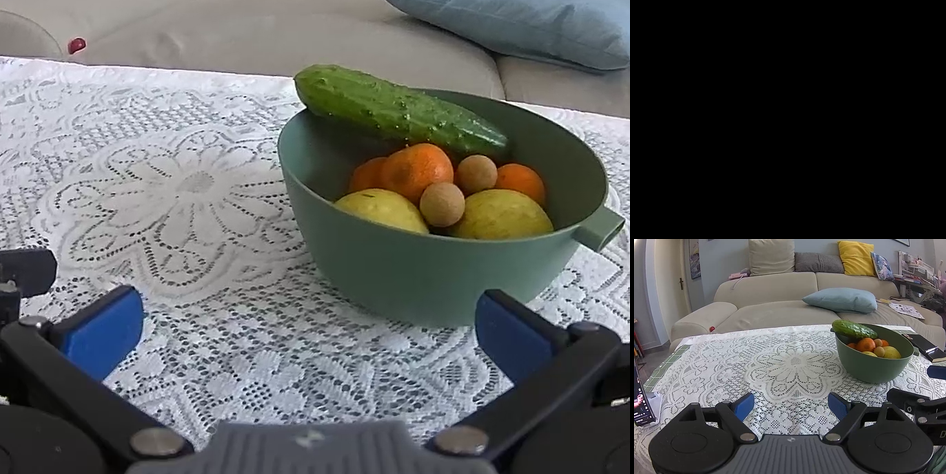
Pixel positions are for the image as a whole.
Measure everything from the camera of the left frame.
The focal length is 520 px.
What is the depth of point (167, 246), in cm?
33.9
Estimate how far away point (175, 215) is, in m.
0.368
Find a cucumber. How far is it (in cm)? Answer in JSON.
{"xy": [399, 112], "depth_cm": 32.0}
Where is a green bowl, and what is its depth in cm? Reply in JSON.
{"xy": [422, 264], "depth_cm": 22.3}
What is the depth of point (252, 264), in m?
0.325
